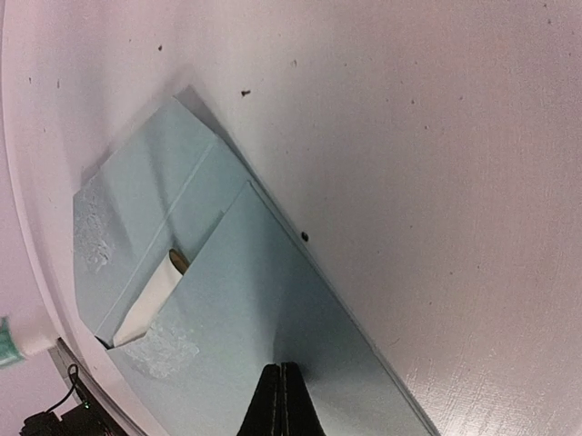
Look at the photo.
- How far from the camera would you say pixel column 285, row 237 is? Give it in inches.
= 3.2
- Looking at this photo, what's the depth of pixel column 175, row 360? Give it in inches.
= 5.4
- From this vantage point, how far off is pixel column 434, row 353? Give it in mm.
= 65
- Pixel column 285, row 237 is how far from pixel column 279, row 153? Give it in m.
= 0.021
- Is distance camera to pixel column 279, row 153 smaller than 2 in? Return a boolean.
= false
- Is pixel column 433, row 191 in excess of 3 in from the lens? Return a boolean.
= false
